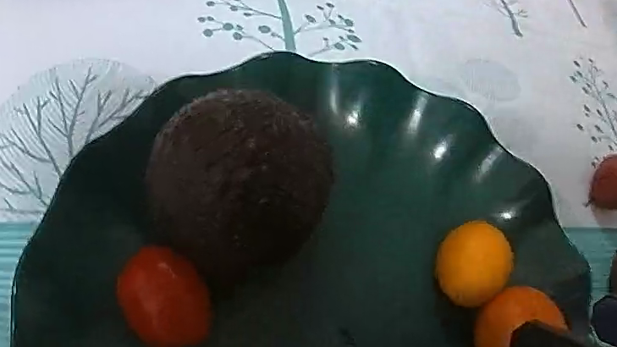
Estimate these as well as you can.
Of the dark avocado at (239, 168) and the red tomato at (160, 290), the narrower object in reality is the red tomato.
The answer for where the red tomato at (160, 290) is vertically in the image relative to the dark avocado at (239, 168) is down.
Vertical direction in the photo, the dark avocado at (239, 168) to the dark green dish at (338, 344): down.
